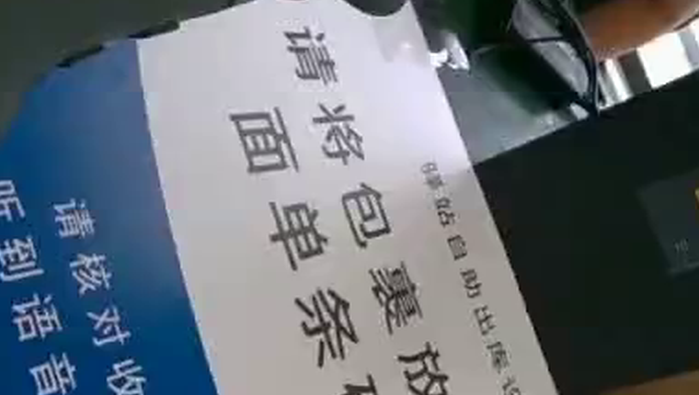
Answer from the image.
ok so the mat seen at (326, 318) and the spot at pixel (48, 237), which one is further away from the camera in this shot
the mat seen at (326, 318)

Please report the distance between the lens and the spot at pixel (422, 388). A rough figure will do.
14 inches

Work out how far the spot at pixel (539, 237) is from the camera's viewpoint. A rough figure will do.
17 inches

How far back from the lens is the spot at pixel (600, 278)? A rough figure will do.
16 inches

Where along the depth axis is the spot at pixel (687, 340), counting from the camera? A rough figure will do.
15 inches

